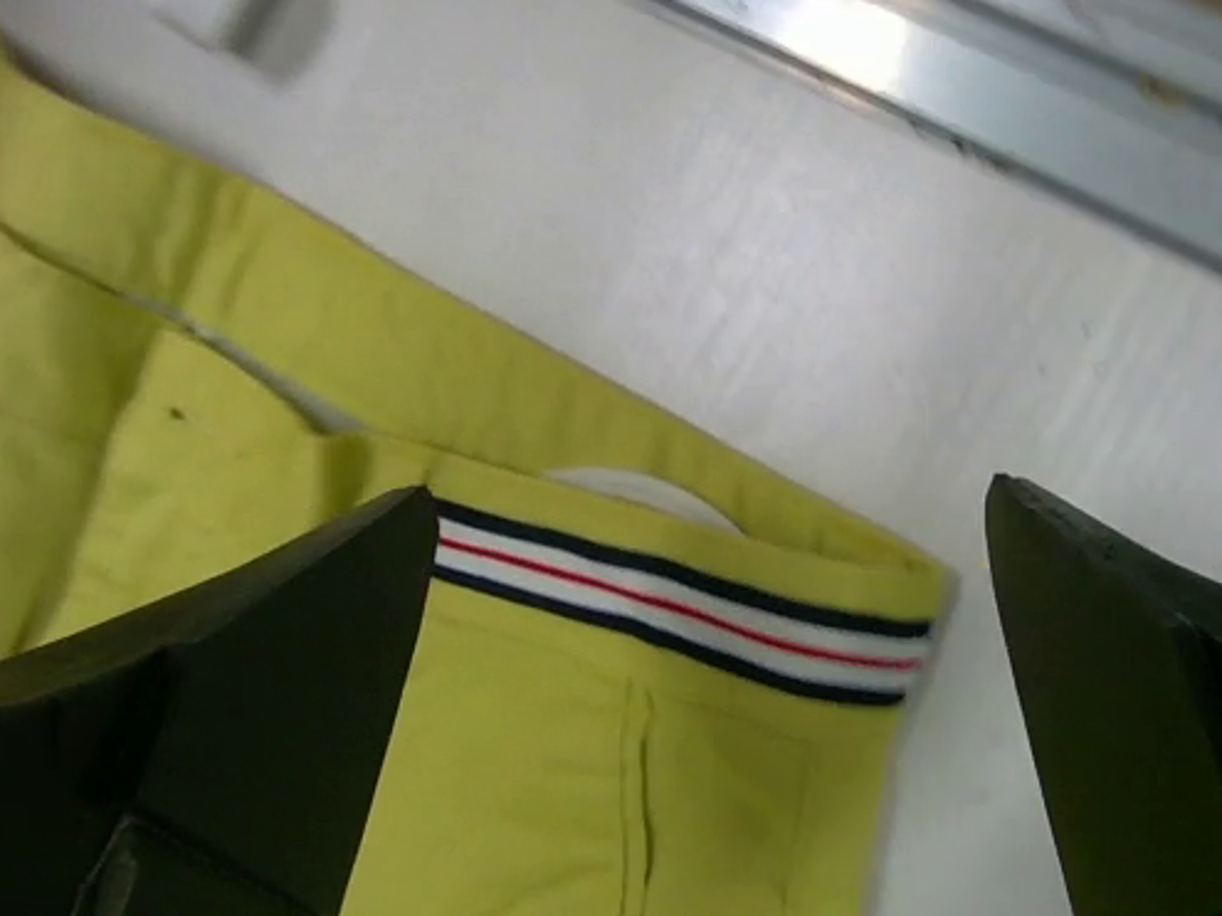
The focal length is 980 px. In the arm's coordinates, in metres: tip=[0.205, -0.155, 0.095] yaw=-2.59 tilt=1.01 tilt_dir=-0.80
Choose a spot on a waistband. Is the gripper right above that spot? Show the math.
Waistband: at (665, 611)
Going straight down, the gripper lands at: (826, 493)
Offset right in the image ≈ -0.037 m
Offset up in the image ≈ -0.026 m
Image right, in the arm's axes = (cos(yaw), sin(yaw)) = (cos(-2.59), sin(-2.59)) = (-0.852, -0.524)
Image up, in the arm's axes = (-sin(yaw), cos(yaw)) = (0.524, -0.852)
Move = offset right * image right + offset up * image up = -0.037 * (-0.852, -0.524) + (-0.026) * (0.524, -0.852) = (0.018, 0.042) m
New position = tip + move = (0.205, -0.155) + (0.018, 0.042) = (0.223, -0.113) m
Distance to move = sqrt(0.018^2 + 0.042^2) = 0.046 m
Lined up (within 0.02 m)? 0.046 >= 0.02, so no
